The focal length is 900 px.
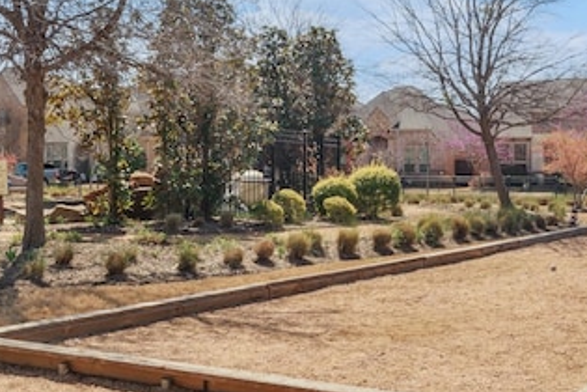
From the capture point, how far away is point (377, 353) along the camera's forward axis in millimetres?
7335

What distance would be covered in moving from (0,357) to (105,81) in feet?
28.2

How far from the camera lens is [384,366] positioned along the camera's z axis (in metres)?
6.85

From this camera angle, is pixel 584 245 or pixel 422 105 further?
pixel 422 105

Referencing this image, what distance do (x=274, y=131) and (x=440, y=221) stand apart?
7752mm

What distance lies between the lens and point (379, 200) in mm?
21572

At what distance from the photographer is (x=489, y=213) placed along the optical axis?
61.4ft

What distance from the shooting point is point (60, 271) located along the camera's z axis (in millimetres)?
11929

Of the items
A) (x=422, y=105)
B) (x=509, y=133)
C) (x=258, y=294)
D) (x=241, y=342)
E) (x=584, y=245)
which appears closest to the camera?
(x=241, y=342)

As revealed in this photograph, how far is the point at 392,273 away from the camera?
12.8 meters

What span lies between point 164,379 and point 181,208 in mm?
13057

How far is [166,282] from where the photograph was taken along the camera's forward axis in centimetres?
1139

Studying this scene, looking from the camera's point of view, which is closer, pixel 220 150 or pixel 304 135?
pixel 220 150

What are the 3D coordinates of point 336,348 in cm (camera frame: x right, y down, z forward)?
(37, 127, 762)

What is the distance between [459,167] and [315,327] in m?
44.6

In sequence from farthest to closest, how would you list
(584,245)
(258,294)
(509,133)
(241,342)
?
1. (509,133)
2. (584,245)
3. (258,294)
4. (241,342)

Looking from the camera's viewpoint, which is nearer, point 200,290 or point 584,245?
point 200,290

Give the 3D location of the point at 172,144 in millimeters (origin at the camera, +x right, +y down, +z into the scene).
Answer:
(-2532, -1087, 19338)

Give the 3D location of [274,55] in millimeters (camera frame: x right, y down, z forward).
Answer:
(-736, -5715, 36720)

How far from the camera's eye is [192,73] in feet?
41.3

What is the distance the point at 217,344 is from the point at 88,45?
5564mm

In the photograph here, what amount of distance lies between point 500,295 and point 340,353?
385 cm

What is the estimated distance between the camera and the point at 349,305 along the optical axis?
10.0 m
